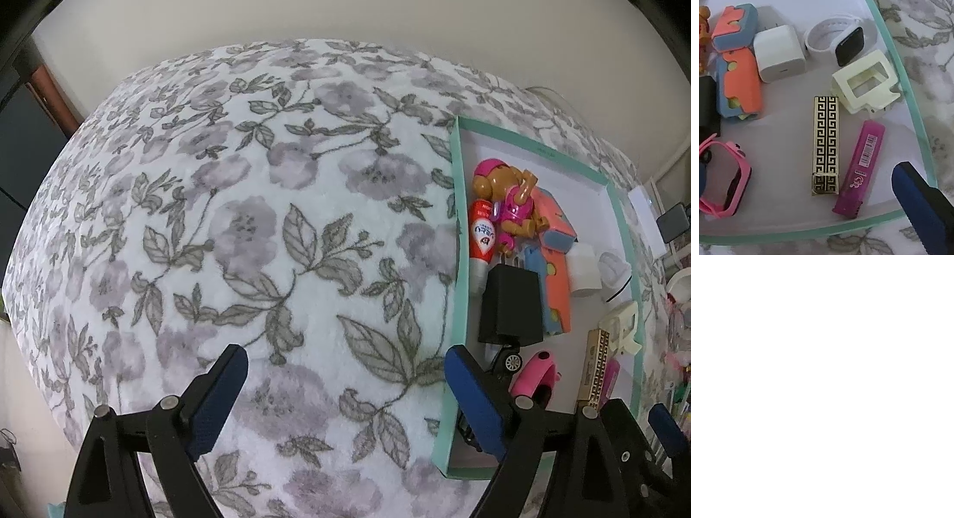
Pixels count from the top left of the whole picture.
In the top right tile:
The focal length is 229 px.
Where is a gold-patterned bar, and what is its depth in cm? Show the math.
Position in the image: (825, 142)
Opposite edges: (825, 95), (825, 194)
Span in the image = 194 − 95 = 99 px
Physical span ≈ 7.9 cm
Distance from the camera = focal length × physical span / span in the image = 229 × 7.9 / 99 = 18.3 cm
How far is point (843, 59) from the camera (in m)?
0.206
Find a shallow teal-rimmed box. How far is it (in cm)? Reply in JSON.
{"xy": [911, 102], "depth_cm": 17.3}
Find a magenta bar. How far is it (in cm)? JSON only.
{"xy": [861, 168], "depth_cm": 16.7}
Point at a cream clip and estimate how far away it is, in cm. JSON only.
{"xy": [867, 81], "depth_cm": 18.3}
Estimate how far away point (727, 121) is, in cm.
20.4
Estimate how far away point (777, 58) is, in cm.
19.5
